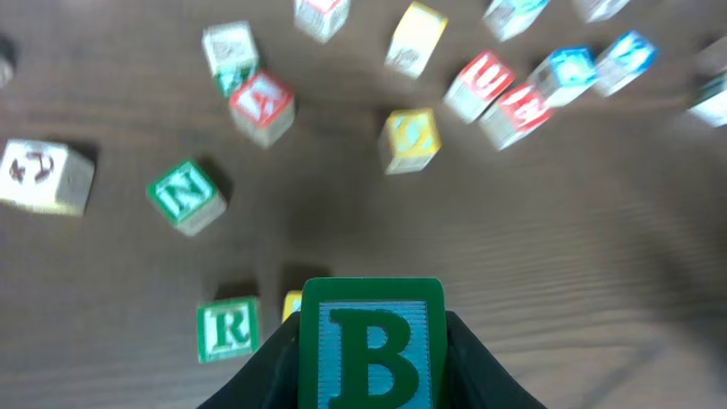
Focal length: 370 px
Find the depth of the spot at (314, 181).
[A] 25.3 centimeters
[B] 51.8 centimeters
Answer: [A] 25.3 centimeters
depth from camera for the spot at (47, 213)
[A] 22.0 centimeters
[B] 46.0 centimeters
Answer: [A] 22.0 centimeters
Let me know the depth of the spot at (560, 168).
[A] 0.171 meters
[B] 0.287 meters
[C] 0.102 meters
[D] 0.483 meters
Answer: [B] 0.287 meters
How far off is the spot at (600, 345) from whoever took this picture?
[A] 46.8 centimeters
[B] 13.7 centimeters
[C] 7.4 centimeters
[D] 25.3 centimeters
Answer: [D] 25.3 centimeters
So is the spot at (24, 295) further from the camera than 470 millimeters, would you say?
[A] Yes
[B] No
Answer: [B] No
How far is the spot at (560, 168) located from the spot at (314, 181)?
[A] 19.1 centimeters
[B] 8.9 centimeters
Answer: [A] 19.1 centimeters
